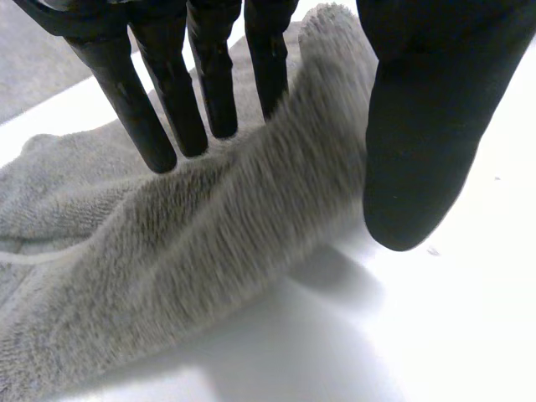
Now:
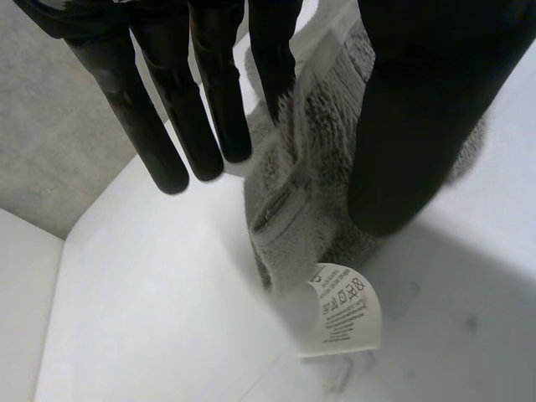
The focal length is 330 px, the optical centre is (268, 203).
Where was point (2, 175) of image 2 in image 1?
out of view
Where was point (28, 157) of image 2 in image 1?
out of view
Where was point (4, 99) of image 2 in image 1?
out of view
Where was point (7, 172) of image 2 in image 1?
out of view
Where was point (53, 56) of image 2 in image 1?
out of view
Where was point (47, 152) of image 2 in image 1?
out of view
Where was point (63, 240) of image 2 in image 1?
out of view
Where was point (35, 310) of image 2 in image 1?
out of view
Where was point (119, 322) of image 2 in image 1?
out of view
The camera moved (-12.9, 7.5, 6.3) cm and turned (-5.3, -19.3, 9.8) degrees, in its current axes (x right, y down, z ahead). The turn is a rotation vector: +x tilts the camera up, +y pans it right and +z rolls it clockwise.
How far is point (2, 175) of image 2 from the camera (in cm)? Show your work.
Match in image 1: out of view, so can't triangulate
Depth ≈ 54.1 cm
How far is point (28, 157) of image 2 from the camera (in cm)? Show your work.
Match in image 1: out of view, so can't triangulate
Depth ≈ 54.7 cm
